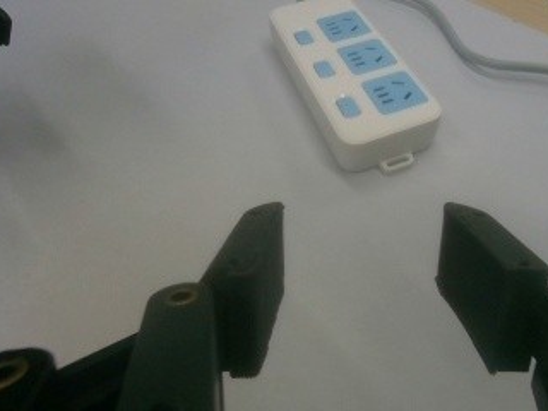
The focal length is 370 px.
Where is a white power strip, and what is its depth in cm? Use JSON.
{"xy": [374, 107], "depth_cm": 23.9}
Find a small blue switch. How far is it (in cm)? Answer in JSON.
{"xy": [346, 105], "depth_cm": 24.1}
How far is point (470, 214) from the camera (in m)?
0.091
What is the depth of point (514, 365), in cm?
7.4
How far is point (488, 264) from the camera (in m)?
0.076
